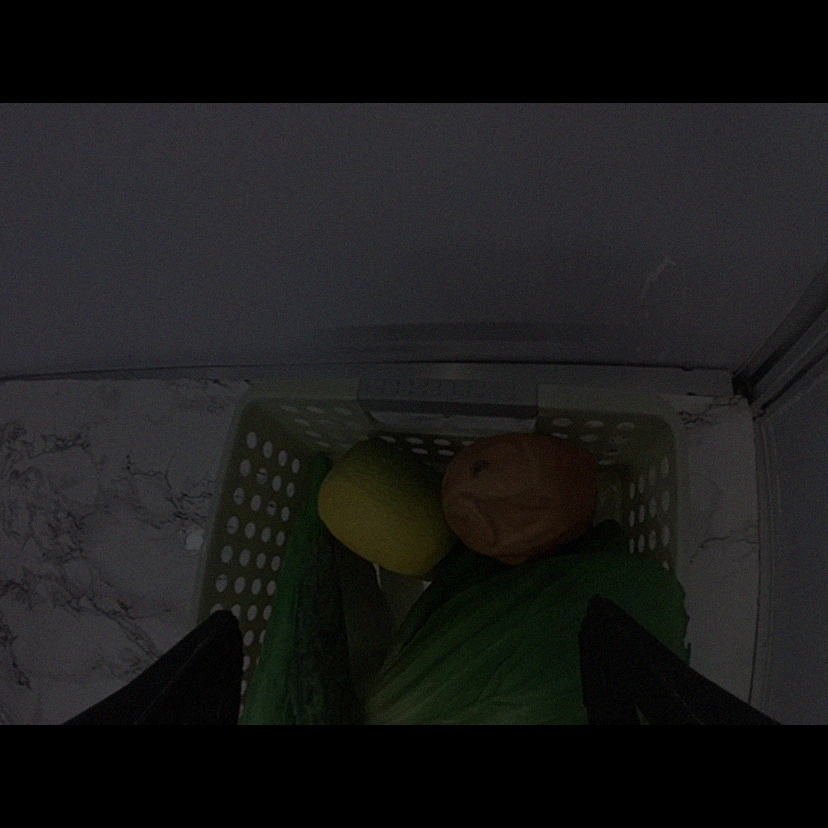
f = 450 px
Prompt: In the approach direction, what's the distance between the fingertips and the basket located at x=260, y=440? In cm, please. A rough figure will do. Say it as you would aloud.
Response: Thirteen centimetres

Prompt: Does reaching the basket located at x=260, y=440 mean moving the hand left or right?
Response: Left

